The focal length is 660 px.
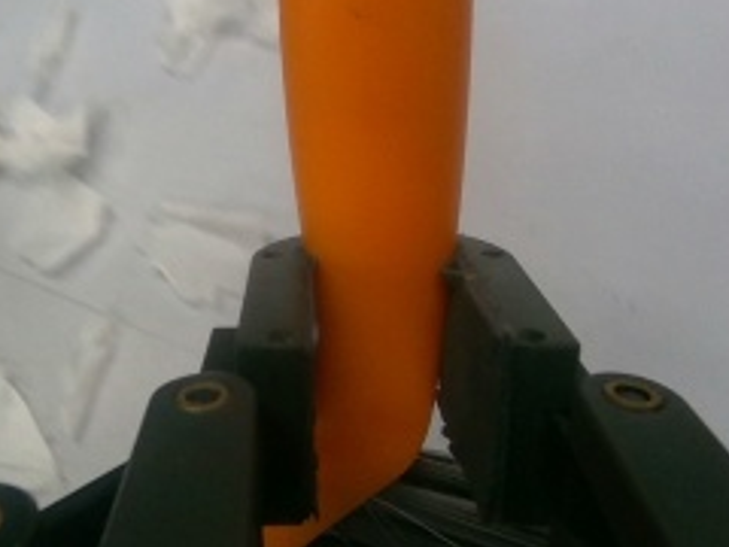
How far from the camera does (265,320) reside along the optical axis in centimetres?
8.0

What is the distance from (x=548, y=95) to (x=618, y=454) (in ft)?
0.524

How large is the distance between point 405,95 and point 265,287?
1.21 inches

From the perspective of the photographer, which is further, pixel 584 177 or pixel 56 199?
pixel 56 199

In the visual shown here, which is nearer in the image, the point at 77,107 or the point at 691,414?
the point at 691,414

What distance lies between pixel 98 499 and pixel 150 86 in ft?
0.736

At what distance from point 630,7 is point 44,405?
0.235 m

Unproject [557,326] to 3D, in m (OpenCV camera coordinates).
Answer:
(0.022, 0.006, 0.080)

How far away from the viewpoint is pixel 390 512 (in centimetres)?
17.5

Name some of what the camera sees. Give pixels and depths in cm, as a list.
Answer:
- brush handle (375, 138): 8.4 cm

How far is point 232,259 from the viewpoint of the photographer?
22.2 cm

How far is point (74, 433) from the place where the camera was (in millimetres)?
220

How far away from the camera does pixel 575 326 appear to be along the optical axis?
18.1cm

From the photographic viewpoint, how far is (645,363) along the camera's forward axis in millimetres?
173

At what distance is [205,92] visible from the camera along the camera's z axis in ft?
0.817

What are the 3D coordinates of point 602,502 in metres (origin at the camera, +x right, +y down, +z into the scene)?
(0.023, 0.022, 0.066)

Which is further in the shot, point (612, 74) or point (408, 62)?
point (612, 74)

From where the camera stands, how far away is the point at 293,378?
0.246 ft
